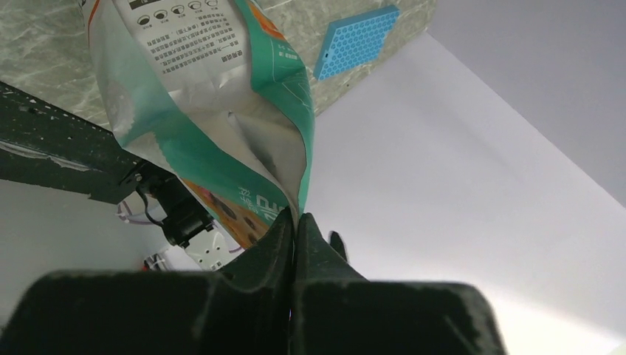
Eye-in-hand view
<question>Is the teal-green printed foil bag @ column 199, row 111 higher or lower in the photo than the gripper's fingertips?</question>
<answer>Higher</answer>
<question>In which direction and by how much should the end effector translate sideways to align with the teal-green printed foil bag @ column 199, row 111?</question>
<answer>Left by 68 millimeters</answer>
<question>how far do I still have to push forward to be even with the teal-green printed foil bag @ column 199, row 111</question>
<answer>Around 84 millimeters</answer>
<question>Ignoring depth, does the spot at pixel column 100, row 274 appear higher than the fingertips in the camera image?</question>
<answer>No</answer>
